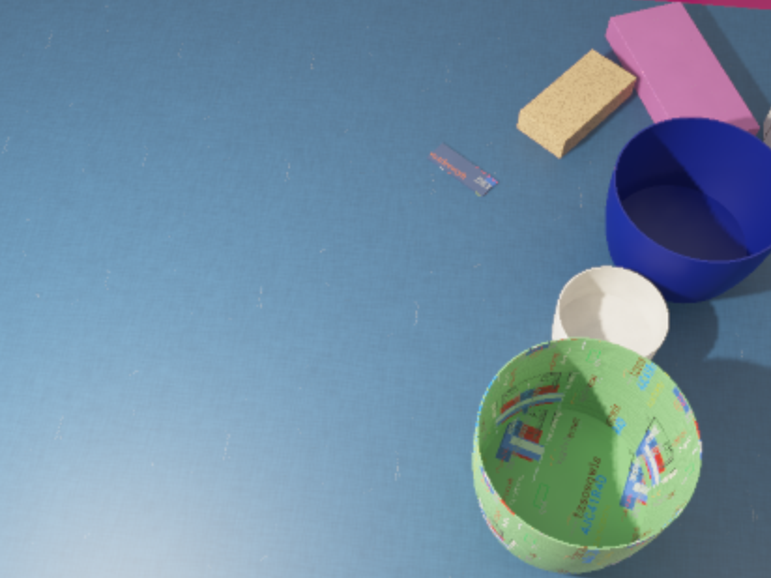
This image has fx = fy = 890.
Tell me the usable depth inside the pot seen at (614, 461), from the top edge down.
14.9 centimeters
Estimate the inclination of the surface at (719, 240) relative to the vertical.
90°
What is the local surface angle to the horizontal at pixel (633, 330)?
0°
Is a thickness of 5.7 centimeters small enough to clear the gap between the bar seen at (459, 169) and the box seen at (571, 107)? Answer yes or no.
yes
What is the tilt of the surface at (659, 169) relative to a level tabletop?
78°
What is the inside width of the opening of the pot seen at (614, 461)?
20.0 centimeters
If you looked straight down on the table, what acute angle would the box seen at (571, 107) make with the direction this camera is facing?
46°
